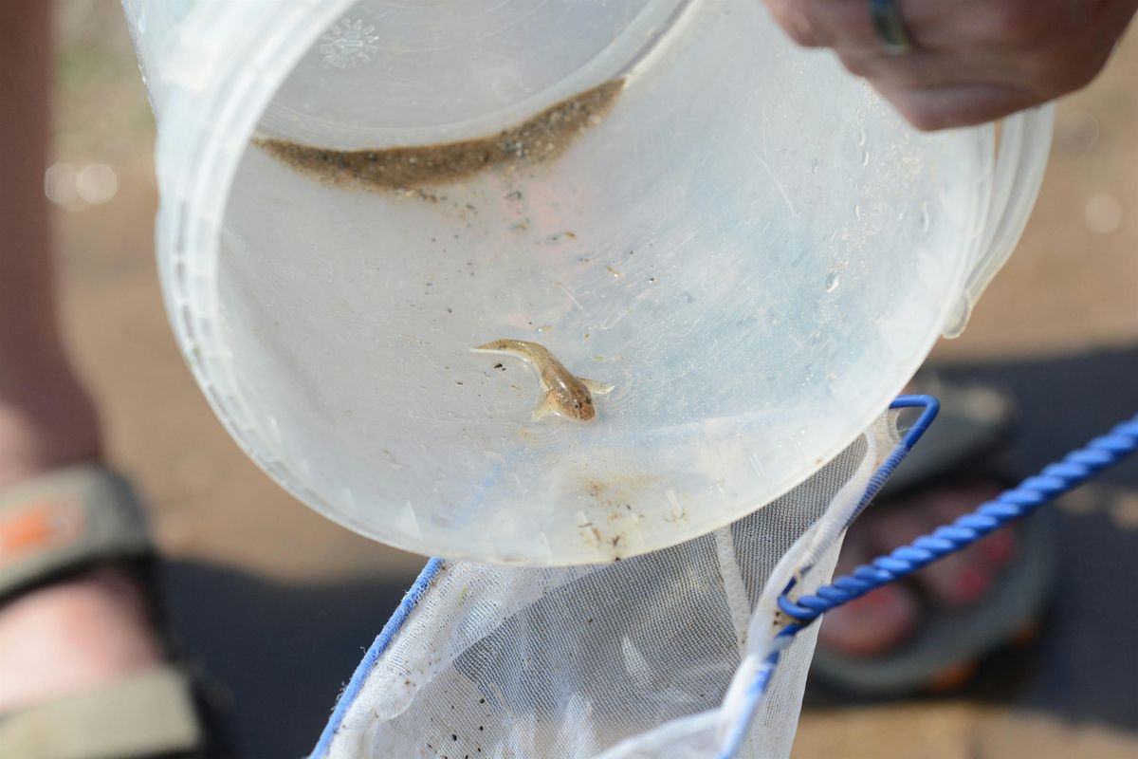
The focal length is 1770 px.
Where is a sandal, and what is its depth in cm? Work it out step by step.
Pixel: (1007, 595)
Endpoints: (923, 691), (996, 393)
Size in pixels = √((996 − 923)² + (691 − 393)²) = 307 px
True size ≈ 11.0 cm
Distance = focal length × true size / size in pixels = 1770 × 11.0 / 307 = 63.4 cm
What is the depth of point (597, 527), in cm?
44.6
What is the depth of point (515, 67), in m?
0.529
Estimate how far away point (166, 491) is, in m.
0.704
